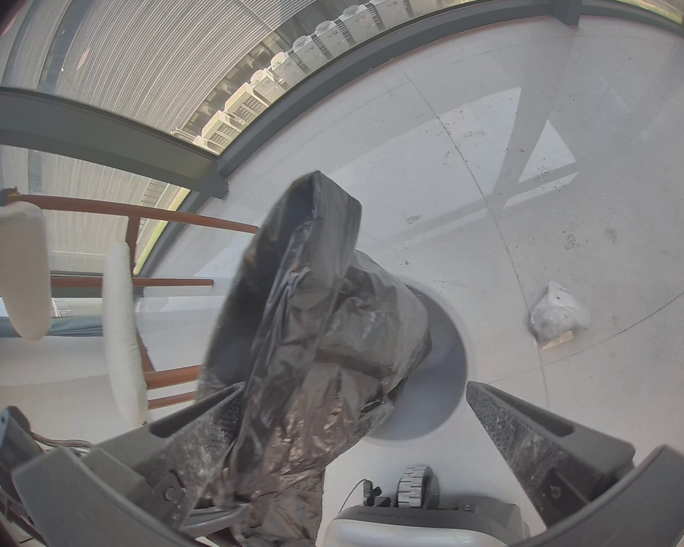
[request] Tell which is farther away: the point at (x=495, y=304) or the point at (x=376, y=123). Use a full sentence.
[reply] Of the point at (x=495, y=304) and the point at (x=376, y=123), the more distant from the viewpoint is the point at (x=376, y=123).
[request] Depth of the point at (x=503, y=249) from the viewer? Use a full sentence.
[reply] Along the camera's viewing axis, the point at (x=503, y=249) is 373mm out.
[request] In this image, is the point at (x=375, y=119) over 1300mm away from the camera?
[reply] No
